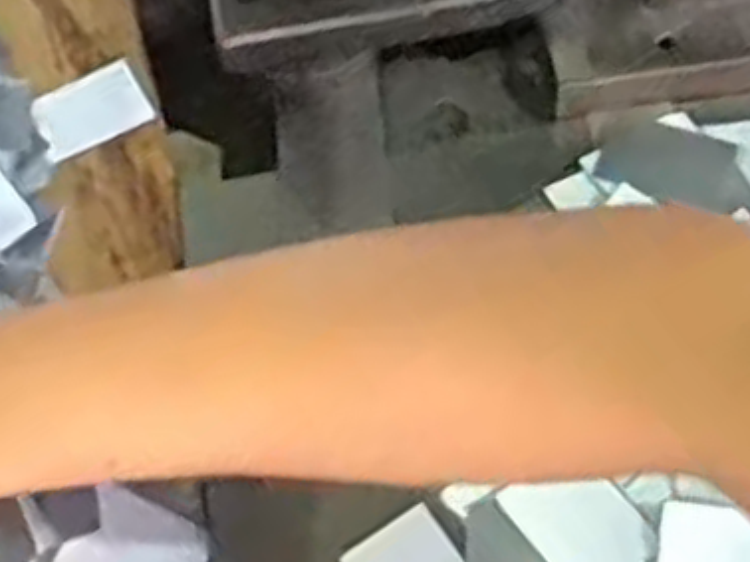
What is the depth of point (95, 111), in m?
0.556
